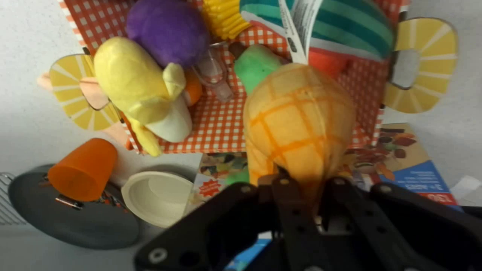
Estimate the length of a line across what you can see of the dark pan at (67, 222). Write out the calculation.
Physical span ~ 25.4 cm
Edge pixels: (15, 177), (125, 248)
Apparent span = sqrt((125 - 15)**2 + (248 - 177)**2) = 131 px
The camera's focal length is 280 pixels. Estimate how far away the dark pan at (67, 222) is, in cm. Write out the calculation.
Distance = focal length * physical span / apparent span = 280 * 25.4 / 131 = 54.3 cm
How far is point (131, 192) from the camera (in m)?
0.489
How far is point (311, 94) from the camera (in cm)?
13.7
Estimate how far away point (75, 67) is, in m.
0.246
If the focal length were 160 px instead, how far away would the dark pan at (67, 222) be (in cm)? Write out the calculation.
Distance = focal length * physical span / apparent span = 160 * 25.4 / 131 = 31.0 cm
